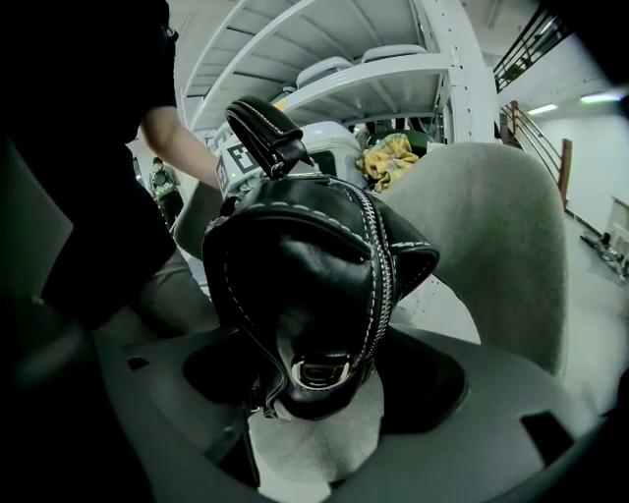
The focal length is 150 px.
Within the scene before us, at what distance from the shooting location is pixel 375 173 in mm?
467

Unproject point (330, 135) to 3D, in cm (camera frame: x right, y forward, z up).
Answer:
(4.5, 38.1, 35.5)

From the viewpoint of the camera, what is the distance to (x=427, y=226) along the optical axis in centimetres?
26.1

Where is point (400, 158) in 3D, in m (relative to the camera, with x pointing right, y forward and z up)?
(0.295, 0.426, 0.325)

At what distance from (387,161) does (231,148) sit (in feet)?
1.550

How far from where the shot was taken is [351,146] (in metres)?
0.426

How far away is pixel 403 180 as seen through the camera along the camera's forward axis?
0.277 metres

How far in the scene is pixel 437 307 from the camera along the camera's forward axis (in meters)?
0.494

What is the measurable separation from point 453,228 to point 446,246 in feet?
0.118

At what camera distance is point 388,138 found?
417 mm

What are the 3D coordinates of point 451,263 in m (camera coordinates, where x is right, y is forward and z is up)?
(0.260, 0.225, -0.023)

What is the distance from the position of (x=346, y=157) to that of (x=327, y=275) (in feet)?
1.604

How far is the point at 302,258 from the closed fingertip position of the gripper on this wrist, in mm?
80

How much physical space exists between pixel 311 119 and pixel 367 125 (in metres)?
0.399

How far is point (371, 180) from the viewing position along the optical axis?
49.7cm

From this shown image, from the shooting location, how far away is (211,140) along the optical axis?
941 mm

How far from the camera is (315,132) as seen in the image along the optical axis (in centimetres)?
39.4

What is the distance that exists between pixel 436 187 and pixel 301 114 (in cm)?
74.0

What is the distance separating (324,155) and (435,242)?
38.4 centimetres

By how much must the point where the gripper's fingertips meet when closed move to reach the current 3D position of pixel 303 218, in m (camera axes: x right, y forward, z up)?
(0.003, -0.062, 0.063)
